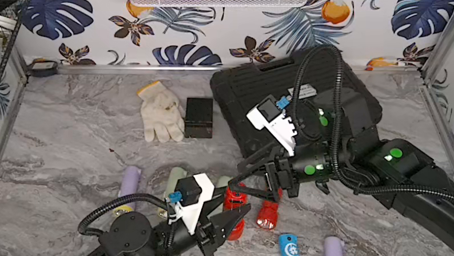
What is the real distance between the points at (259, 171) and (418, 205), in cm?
21.0
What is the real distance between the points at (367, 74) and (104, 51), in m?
0.773
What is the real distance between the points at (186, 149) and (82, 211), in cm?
28.8
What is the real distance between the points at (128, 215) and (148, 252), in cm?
5.8
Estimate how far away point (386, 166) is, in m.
0.540
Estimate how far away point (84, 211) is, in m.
0.961
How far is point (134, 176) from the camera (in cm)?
99.6
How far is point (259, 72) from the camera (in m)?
1.143
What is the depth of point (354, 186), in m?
0.559
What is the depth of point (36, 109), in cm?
116.2
